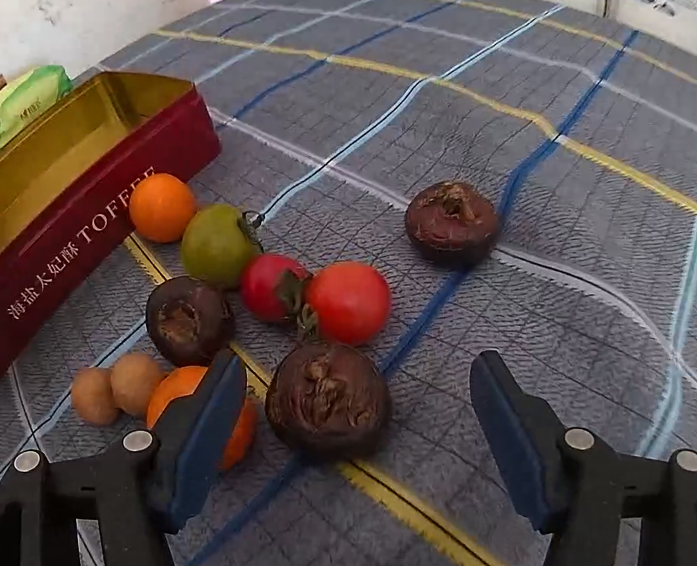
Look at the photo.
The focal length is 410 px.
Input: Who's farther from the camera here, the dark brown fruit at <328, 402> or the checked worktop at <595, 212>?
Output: checked worktop
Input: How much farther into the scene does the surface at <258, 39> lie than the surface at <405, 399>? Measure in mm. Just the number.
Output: 249
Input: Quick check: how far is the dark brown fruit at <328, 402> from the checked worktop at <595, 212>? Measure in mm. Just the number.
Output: 159
